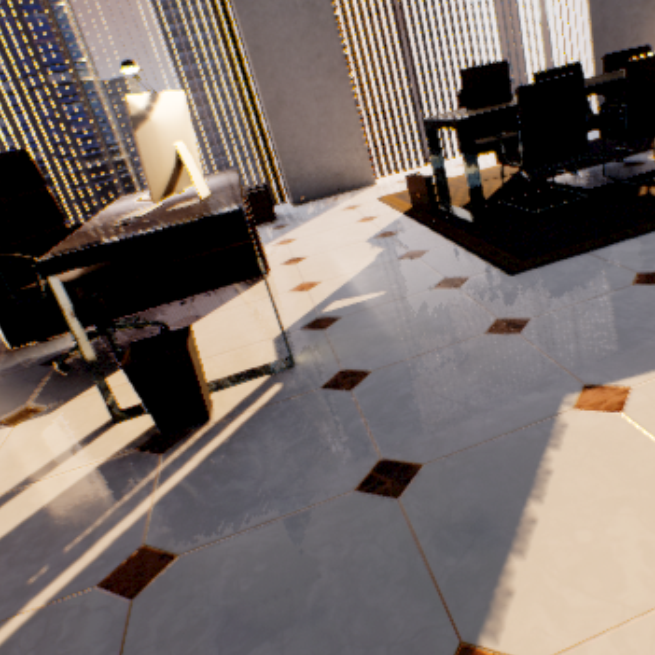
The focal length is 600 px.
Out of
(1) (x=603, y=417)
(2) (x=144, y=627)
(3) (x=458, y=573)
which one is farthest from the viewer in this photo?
(1) (x=603, y=417)

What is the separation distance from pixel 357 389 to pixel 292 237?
321 centimetres

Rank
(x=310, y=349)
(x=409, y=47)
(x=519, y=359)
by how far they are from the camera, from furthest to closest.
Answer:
(x=409, y=47), (x=310, y=349), (x=519, y=359)

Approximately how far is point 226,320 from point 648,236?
2502 mm

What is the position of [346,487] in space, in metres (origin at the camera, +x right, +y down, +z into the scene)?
(0.07, 0.49, 1.85)

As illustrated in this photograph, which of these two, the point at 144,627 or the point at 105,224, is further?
the point at 105,224

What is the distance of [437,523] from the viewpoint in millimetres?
1581

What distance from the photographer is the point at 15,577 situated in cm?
196

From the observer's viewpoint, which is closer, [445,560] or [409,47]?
[445,560]

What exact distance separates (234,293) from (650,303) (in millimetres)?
2715

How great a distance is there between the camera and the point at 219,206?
2.75 meters

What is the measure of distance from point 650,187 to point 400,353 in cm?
262

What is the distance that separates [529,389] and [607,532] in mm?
739

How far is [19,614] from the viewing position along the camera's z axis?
70.5 inches

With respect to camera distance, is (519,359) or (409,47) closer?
(519,359)

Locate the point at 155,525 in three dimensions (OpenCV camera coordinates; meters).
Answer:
(-0.51, 0.61, 1.98)

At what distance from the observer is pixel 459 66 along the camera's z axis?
200 ft

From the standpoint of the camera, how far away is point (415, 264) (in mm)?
3767

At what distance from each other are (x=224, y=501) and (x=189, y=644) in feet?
1.76

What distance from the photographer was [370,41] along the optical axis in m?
59.1

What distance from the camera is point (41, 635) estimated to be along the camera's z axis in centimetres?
168

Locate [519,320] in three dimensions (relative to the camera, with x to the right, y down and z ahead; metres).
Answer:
(0.87, -0.04, 2.58)

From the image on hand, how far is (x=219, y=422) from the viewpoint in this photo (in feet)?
8.22
